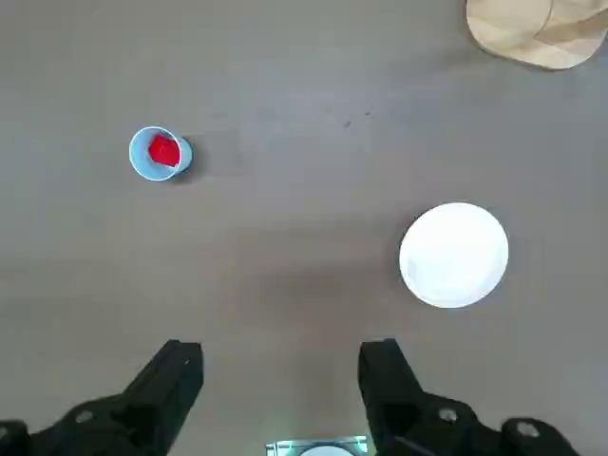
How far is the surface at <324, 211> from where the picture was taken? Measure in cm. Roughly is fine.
62
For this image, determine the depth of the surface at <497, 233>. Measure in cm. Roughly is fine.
61
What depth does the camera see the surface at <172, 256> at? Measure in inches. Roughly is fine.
25
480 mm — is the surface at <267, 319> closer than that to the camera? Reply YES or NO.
NO
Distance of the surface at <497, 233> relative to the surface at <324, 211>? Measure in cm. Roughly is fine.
29
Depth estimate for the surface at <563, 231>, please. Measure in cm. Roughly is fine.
63
